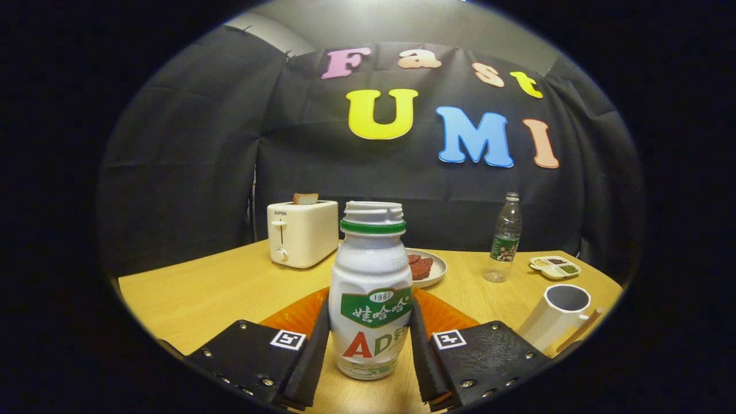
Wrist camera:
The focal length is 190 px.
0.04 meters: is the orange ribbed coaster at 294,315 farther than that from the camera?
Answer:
yes
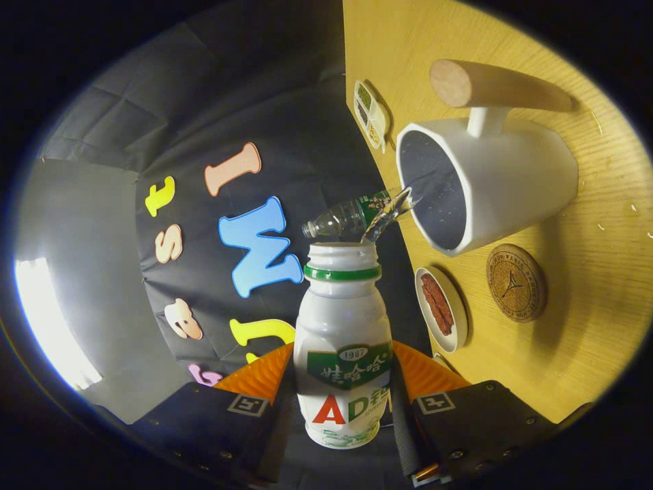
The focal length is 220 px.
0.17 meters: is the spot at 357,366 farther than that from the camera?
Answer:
no
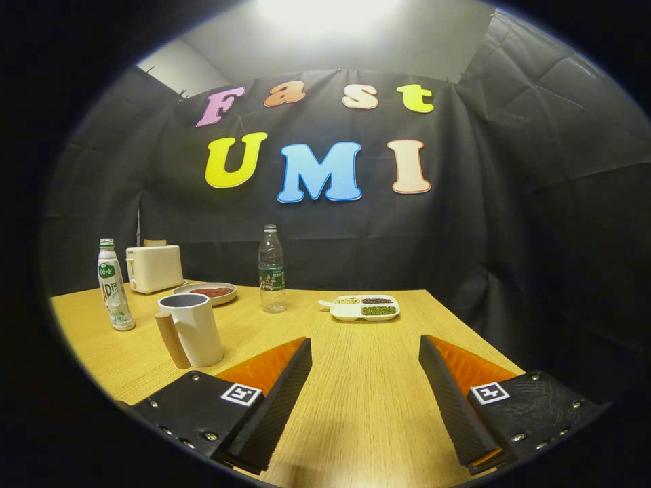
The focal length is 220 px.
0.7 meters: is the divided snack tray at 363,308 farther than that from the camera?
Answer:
no
